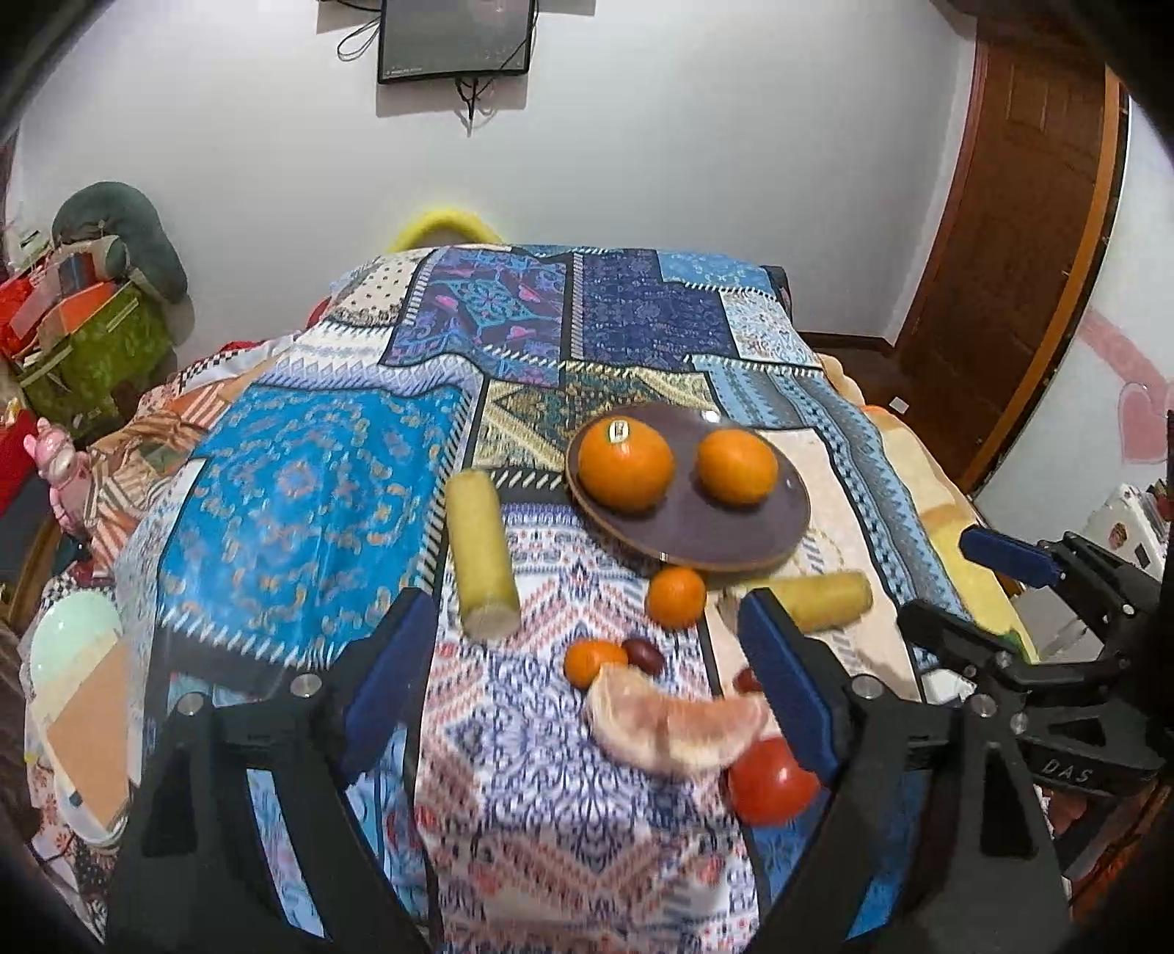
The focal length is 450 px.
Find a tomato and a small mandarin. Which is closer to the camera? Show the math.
Tomato: at (771, 784), depth: about 15.9 cm
Small mandarin: at (676, 596), depth: about 25.3 cm
Comparison: 15.9 < 25.3
Answer: tomato
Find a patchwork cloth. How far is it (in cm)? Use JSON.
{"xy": [316, 485], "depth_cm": 27.4}
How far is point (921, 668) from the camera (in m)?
0.244
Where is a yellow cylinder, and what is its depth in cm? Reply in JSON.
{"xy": [826, 600], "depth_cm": 25.2}
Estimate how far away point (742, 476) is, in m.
0.309
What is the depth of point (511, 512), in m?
0.311
